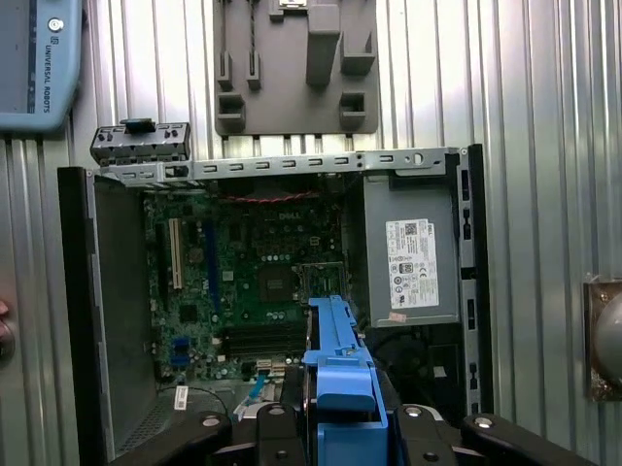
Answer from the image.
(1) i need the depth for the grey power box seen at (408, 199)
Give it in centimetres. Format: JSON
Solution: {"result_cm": 33.8}
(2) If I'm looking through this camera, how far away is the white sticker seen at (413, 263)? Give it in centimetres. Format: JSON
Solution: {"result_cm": 33.9}
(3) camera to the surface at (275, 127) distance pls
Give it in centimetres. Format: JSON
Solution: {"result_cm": 48.5}
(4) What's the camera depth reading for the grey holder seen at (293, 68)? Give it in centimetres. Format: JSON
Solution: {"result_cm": 48.2}
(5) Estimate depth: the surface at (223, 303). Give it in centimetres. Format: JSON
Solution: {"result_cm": 47.7}
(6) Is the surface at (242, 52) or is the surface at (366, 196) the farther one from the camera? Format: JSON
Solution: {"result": "surface at (242, 52)"}
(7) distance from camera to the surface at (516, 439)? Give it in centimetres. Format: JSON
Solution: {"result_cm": 9.9}
